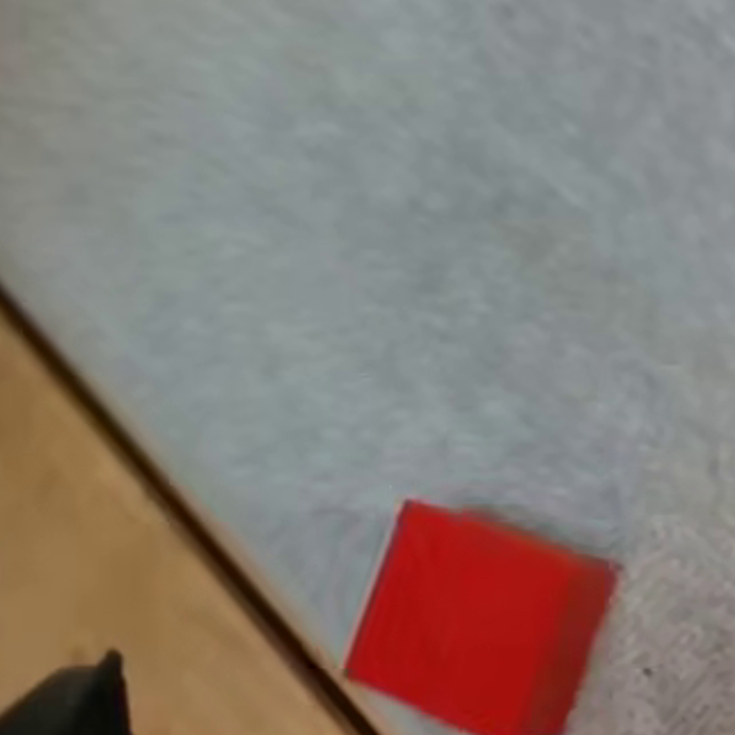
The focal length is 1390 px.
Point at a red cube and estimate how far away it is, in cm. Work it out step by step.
Pixel: (484, 621)
Edges: (375, 585), (586, 666)
Apparent size = sqrt((586 - 375)^2 + (666 - 585)^2) = 226 px
Actual size ≈ 5.1 cm
Depth = focal length * actual size / apparent size = 1390 * 5.1 / 226 = 31.4 cm
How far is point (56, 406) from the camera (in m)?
0.39
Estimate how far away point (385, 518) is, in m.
0.34
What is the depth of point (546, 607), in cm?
28.3
